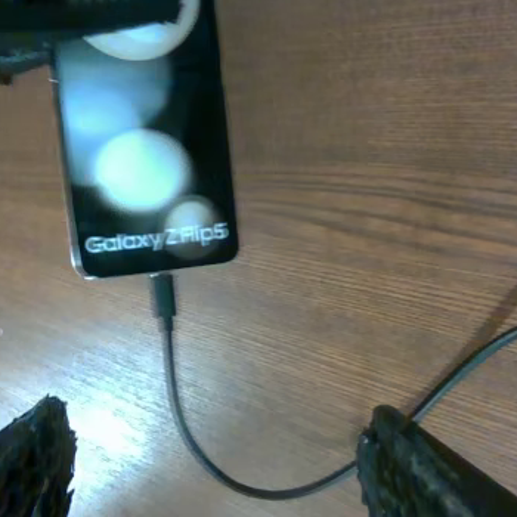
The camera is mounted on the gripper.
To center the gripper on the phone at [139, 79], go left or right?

With the gripper as reference, the phone sits to the left.

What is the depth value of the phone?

Seen from the camera, the phone lies at a depth of 19.8 centimetres.

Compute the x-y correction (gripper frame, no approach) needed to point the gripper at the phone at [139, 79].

The in-plane displacement from the gripper axis to the phone at [139, 79] amounts to 3.5 centimetres to the left and 5.3 centimetres up.

